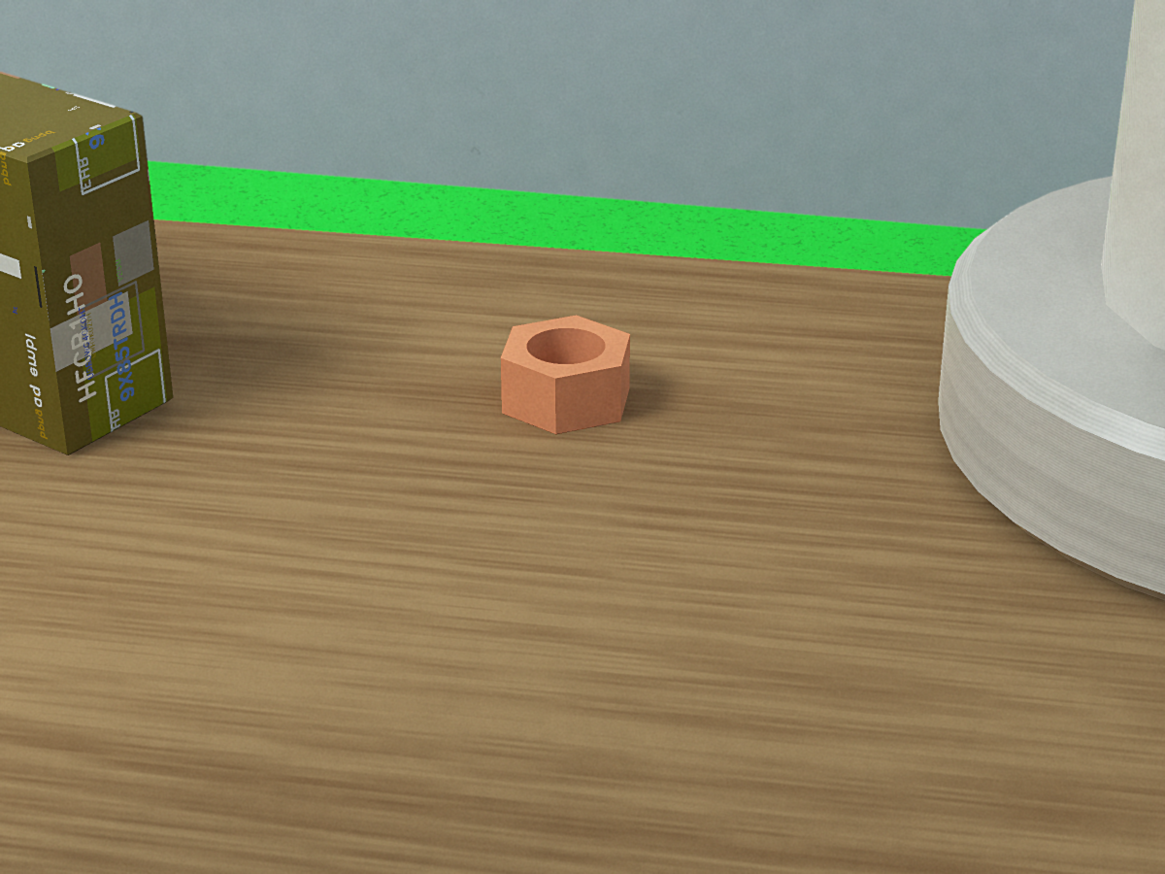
Operator: camera distance: the point at (385, 617) less than the point at (733, 12)? (Y/N)
Robot: Y
Operator: Which one's nearer, the nut near (565, 374) or the point at (1164, 463)?
Robot: point at (1164, 463)
Operator: From the camera's point of view, which is nearer: the point at (336, 327) or the point at (1003, 404)?
Robot: point at (1003, 404)
Operator: So how far away from us is the point at (57, 193) in this picture (millimeters)?
Robot: 426
Operator: How far off is the point at (1042, 401) from whoever took this picture (millimeters)?
Robot: 405
Operator: Could you tell me how far apart the nut near (565, 374) and the point at (1164, 463) really are (millimeters)?
Robot: 127
